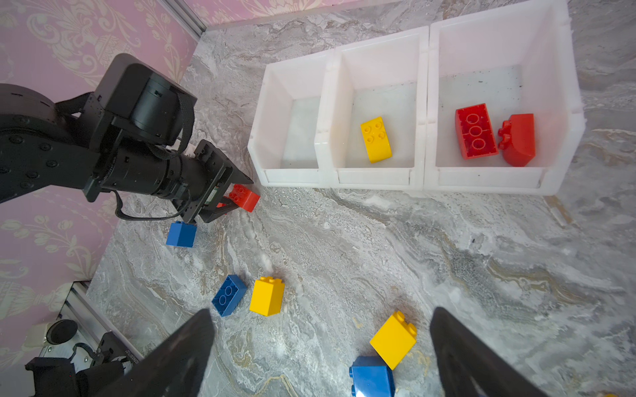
Prompt: Set the gripper width for the yellow lego at (394, 341): how wide is it? [centimetres] A rough figure will do. Say it as you would aloud.
Response: four centimetres

Prompt: From the camera's point of view, is the yellow lego at (394, 341) or the blue brick at (182, 232) farther away?
Response: the blue brick

Prompt: What's the camera's distance to the blue lego at (233, 290)? [centimetres] A rough figure will do. Say it as you would aloud.
Response: thirty-five centimetres

